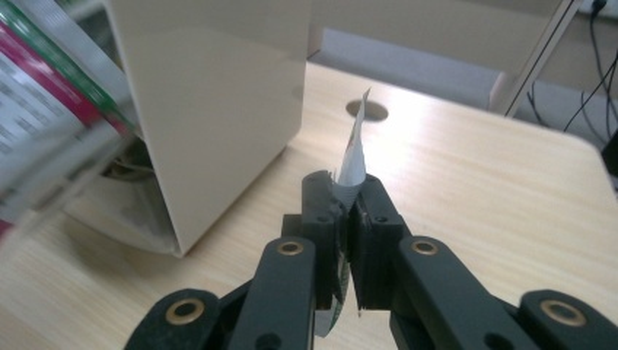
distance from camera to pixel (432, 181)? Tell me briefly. About 28.4 cm from the camera.
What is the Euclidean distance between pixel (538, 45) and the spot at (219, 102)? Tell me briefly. I'd say 146.7 cm.
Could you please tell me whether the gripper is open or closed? The gripper looks closed, with its fingers pinched around a thin, pale item.
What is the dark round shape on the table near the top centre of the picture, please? It looks like a round hole or a flat round cover set into the tabletop.
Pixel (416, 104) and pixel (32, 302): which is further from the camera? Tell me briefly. Looks like pixel (416, 104).
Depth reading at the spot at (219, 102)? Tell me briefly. Depth: 16.4 cm.
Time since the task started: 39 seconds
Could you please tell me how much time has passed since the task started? It has been 39 seconds since the task started.
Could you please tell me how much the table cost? Sorry, the photo can't tell me that.
